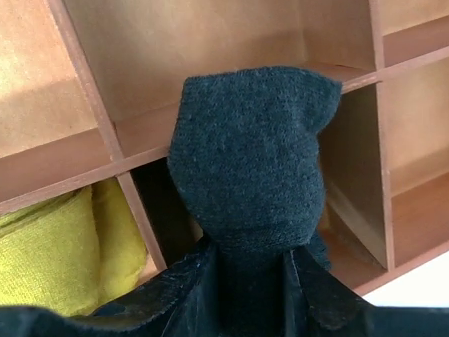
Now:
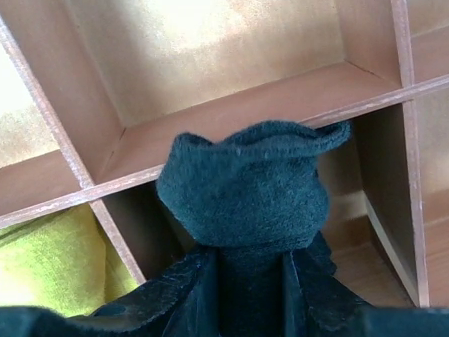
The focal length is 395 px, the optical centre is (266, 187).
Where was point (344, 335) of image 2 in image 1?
on the gripper
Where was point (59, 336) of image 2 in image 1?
on the gripper
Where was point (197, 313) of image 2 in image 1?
on the gripper
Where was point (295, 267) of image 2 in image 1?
on the gripper
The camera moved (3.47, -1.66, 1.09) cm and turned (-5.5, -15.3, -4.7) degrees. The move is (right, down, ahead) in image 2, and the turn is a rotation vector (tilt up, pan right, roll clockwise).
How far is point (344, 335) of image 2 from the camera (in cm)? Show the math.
Match in image 1: it moves with the camera, so can't triangulate
Depth by eye ≈ 3.2 cm
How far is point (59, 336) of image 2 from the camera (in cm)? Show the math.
Match in image 1: it moves with the camera, so can't triangulate
Depth by eye ≈ 3.3 cm
